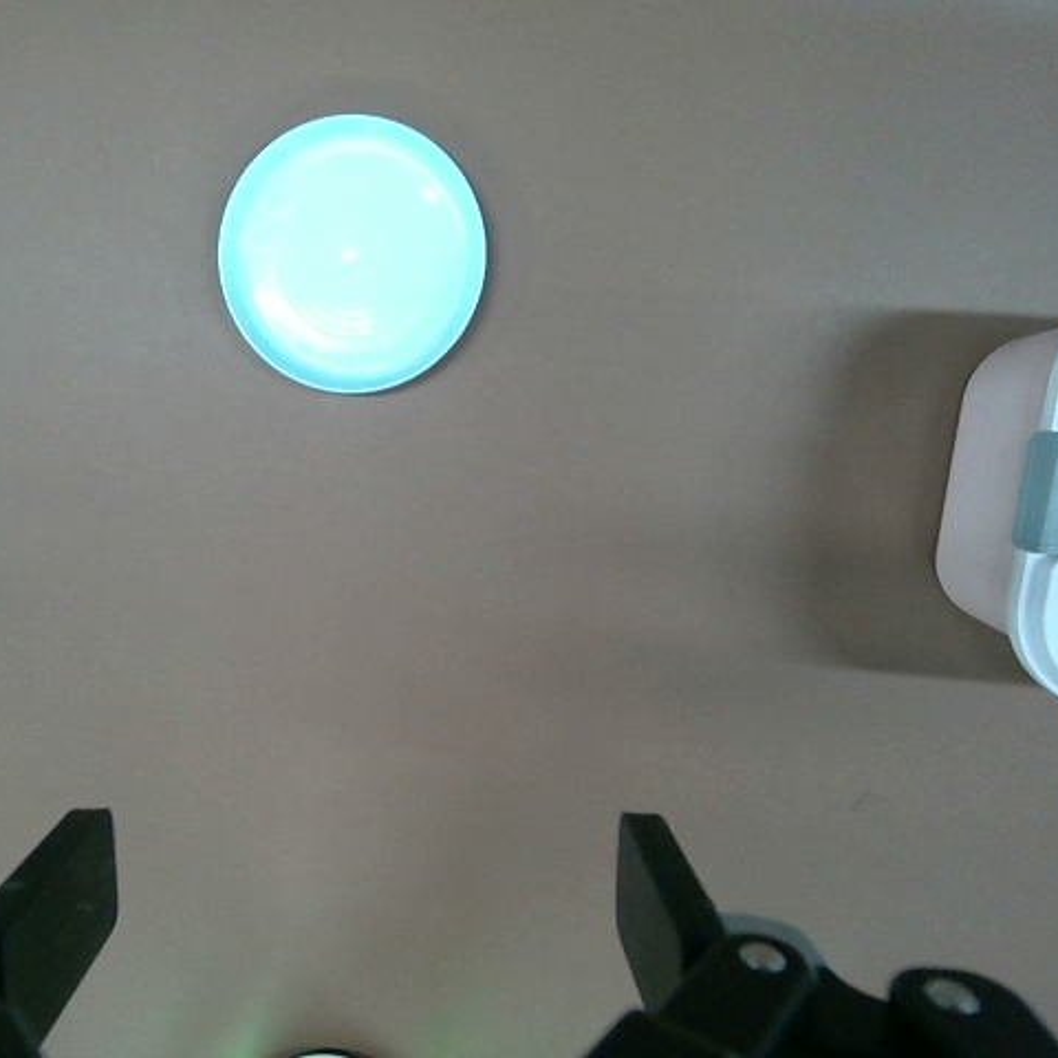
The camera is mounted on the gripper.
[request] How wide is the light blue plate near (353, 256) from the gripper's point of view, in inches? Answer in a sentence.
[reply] From the image, the width of the light blue plate near (353, 256) is estimated at 7.4in.
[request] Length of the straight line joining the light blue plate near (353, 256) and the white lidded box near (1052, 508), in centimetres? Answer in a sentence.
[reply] In the real scene, the light blue plate near (353, 256) and the white lidded box near (1052, 508) are separated by 44.5cm, point to point.
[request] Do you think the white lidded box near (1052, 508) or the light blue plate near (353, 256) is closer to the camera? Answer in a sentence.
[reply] Measured from the camera, the closer of the white lidded box near (1052, 508) and the light blue plate near (353, 256) is the white lidded box.
